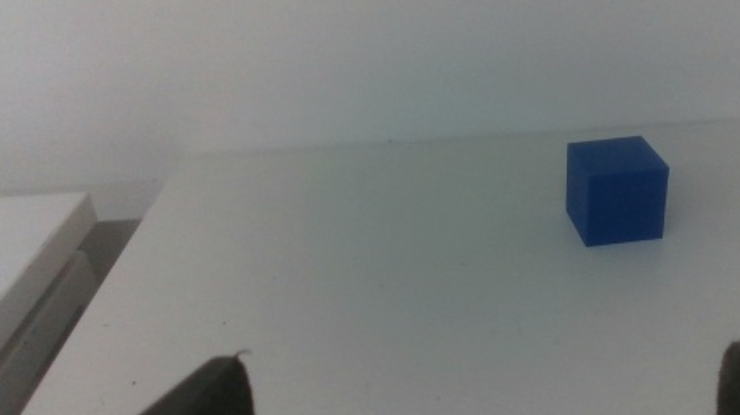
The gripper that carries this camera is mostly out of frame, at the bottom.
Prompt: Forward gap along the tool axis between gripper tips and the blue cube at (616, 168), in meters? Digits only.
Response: 0.333

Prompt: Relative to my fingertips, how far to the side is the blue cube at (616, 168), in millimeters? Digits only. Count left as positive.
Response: -89

